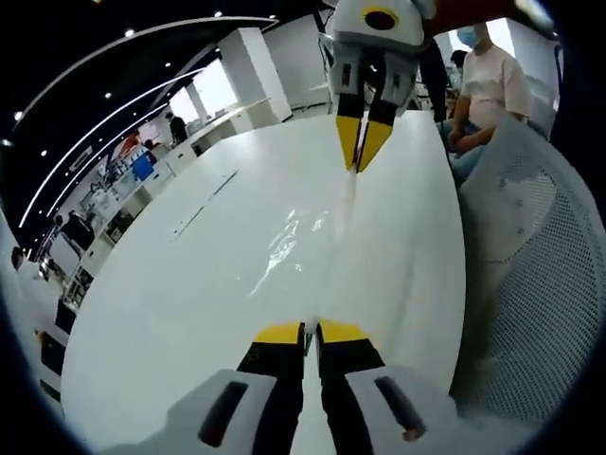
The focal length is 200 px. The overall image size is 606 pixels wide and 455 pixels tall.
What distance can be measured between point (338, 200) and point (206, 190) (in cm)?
47.3

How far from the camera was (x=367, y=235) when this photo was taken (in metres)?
0.277

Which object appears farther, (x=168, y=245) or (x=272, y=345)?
(x=168, y=245)

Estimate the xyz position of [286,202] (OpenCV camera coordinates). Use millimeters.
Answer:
(-47, -60, 396)

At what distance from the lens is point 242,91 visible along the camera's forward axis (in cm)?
376.7

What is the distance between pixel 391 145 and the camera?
45.1cm

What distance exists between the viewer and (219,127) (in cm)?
267.3

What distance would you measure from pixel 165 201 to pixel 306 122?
2.392ft

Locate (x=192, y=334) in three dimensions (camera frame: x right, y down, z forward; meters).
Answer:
(-0.177, 0.153, 0.238)

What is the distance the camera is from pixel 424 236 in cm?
24.4

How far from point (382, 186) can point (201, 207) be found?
48.0 centimetres

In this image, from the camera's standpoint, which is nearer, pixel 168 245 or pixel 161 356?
pixel 161 356

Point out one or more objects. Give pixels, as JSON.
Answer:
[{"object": "clear plastic zip bag", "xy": [317, 237]}]

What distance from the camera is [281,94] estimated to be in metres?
3.972

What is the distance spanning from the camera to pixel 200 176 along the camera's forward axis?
2.441ft

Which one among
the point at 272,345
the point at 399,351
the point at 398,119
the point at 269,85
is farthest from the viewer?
the point at 269,85

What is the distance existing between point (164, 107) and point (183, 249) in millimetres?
7304

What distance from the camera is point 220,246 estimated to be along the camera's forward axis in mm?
362
